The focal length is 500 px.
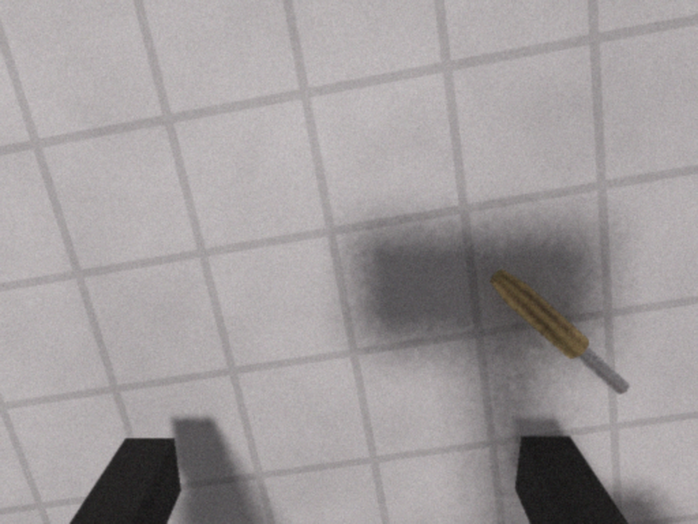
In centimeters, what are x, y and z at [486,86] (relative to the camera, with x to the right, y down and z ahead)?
(3.2, -4.1, 11.8)

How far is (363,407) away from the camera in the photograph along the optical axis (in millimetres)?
140

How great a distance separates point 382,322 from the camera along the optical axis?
0.439 ft

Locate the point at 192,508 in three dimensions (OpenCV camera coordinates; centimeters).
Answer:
(-4.7, 7.4, 15.0)

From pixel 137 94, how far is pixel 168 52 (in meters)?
0.013

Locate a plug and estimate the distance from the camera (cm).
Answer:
(554, 326), 12.5 cm

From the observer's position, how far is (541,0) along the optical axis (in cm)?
11.3

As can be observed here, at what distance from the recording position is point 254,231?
0.421 feet

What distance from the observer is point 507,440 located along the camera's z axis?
142mm

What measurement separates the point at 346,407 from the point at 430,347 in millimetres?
29

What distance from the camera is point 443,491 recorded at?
5.78 inches

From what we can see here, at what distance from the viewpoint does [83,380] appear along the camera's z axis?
14.0 cm

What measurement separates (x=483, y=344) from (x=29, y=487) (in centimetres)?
14.0

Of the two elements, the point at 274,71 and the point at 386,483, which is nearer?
the point at 274,71

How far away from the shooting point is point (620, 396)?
0.138m

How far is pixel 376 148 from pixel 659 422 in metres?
0.109

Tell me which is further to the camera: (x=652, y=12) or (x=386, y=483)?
(x=386, y=483)
